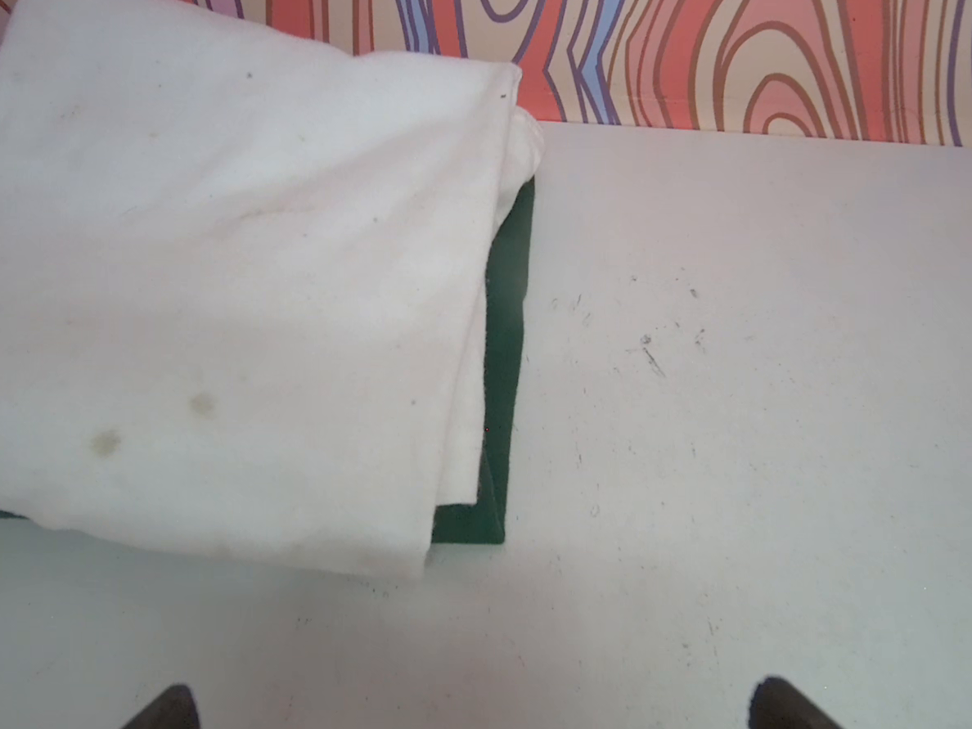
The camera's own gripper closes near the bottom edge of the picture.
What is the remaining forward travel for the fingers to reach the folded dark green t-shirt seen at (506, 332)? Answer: approximately 16.1 centimetres
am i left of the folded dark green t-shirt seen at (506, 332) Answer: yes
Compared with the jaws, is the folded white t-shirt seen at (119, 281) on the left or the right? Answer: left
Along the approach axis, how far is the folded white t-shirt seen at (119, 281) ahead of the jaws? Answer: approximately 10.4 centimetres
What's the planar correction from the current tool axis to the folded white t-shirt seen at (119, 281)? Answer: left: 10.3 centimetres, up: 4.5 centimetres
